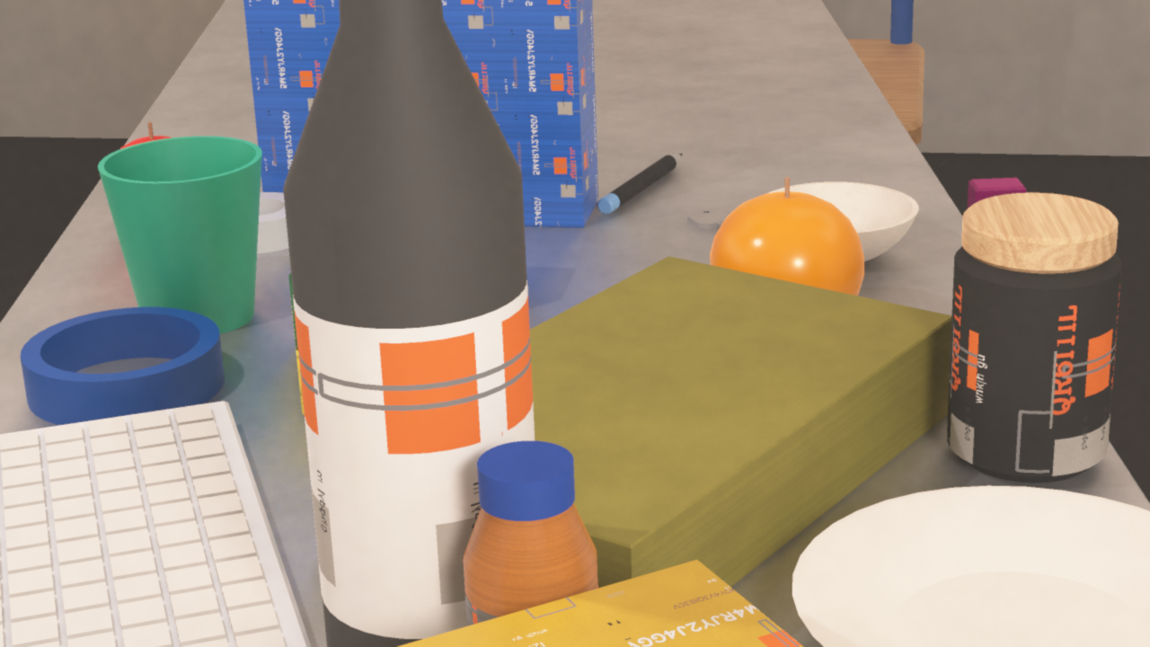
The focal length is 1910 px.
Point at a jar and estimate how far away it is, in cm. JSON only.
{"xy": [1033, 336], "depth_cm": 77.4}
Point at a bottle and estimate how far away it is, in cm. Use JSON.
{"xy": [526, 533], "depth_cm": 58.5}
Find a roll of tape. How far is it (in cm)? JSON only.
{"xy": [118, 343], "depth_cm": 96.2}
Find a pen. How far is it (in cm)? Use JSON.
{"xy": [638, 183], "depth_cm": 117.9}
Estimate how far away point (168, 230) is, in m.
0.957
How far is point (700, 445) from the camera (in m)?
0.738
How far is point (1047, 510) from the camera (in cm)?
74.3
